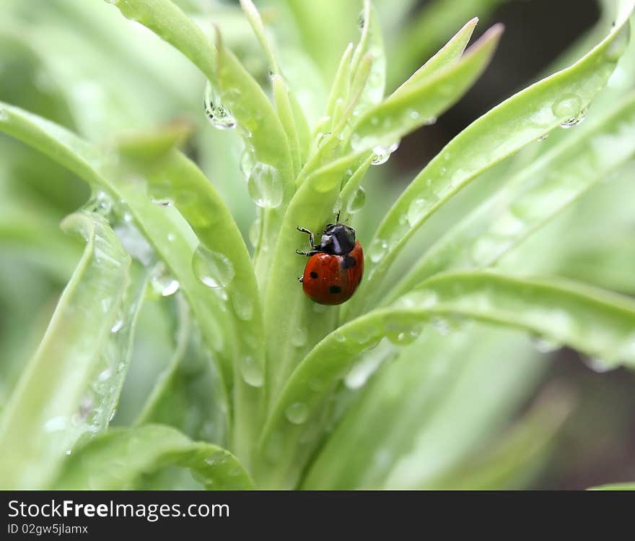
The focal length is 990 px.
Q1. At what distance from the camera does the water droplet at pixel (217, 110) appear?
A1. roughly 8.0 centimetres

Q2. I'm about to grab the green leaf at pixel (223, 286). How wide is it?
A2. roughly 0.4 centimetres

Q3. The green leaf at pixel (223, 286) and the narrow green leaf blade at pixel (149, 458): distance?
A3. roughly 1.5 centimetres

